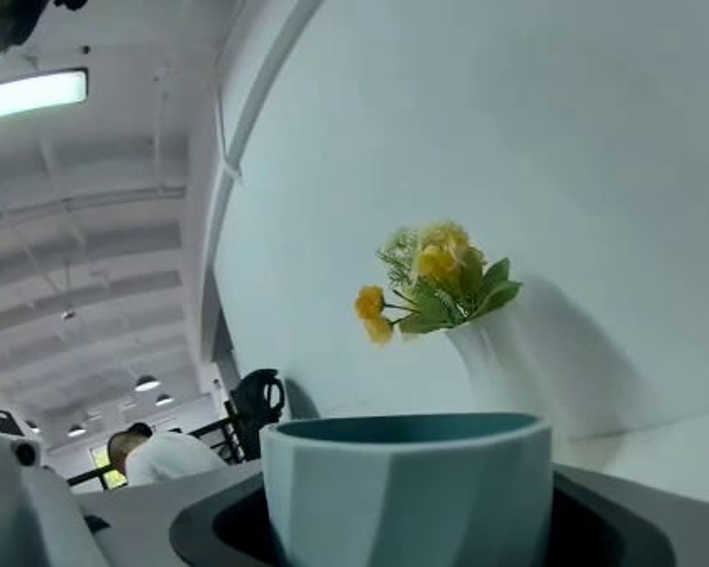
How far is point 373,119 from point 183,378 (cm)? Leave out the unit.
655.6
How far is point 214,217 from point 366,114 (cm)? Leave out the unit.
133.0
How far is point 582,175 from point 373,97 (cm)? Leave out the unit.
45.2
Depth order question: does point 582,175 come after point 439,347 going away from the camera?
No.
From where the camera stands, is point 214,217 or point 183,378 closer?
point 214,217
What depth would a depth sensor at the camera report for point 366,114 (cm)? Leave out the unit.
53.3
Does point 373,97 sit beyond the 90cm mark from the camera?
No.
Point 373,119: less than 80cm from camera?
Yes.
